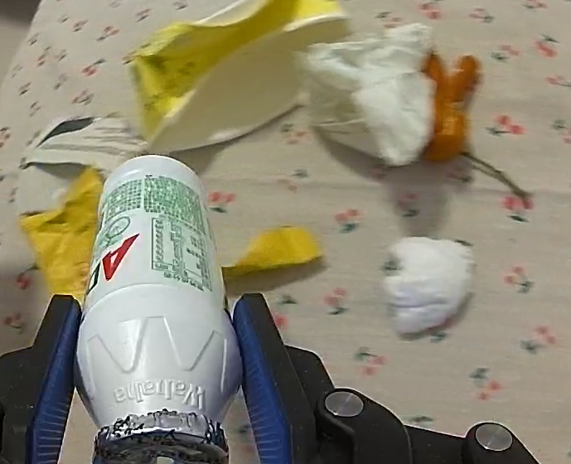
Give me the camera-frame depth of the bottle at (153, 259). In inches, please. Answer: 4.2 in
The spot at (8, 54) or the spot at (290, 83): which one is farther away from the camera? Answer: the spot at (8, 54)
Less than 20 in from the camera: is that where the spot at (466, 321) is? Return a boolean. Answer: true
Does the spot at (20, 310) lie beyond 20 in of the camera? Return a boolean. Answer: false
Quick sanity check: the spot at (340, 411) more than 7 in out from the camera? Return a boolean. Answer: false
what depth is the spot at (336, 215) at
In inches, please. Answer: 9.9 in
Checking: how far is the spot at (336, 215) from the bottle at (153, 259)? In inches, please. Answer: 6.0 in
